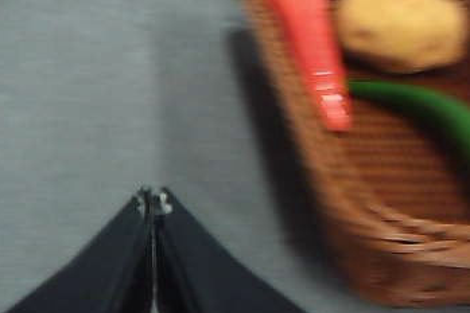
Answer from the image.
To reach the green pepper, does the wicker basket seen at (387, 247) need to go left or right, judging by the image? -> right
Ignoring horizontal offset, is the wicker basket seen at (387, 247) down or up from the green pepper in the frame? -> down
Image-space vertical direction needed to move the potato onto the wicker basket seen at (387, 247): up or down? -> down
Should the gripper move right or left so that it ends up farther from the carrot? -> left
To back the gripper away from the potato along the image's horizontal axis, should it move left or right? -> left
